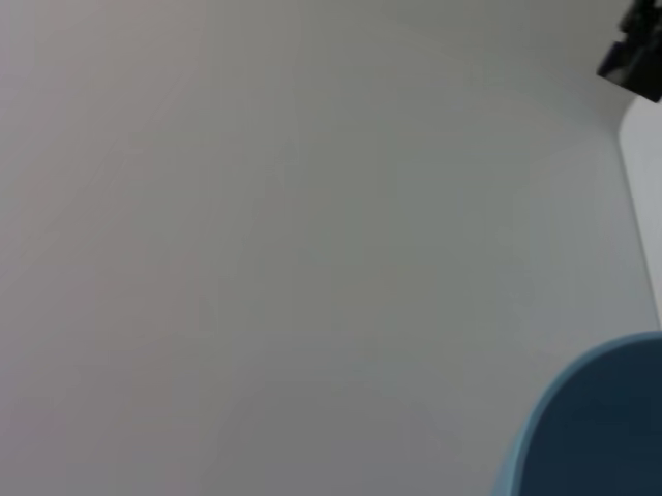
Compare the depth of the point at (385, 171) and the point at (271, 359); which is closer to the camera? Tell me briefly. The point at (271, 359).
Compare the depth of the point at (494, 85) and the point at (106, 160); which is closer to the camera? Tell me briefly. The point at (106, 160).
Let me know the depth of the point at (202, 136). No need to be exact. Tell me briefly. Approximately 0.55 m.
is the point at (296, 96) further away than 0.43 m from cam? Yes.
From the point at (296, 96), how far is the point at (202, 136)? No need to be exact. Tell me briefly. ~0.11 m
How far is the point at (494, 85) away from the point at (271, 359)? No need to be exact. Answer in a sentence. I'd say 0.43 m.
